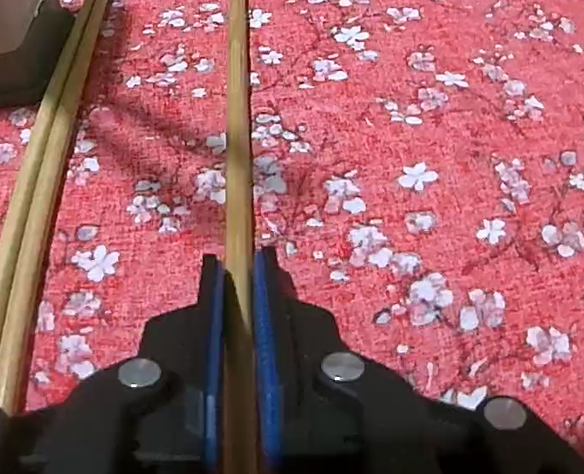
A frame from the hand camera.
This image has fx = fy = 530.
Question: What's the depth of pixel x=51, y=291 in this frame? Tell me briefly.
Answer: 0.134 metres from the camera.

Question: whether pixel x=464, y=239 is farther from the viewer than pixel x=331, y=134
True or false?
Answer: false

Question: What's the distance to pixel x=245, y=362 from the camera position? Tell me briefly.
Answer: Somewhere near 0.117 metres.

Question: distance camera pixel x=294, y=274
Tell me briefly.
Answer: Somewhere near 0.134 metres.

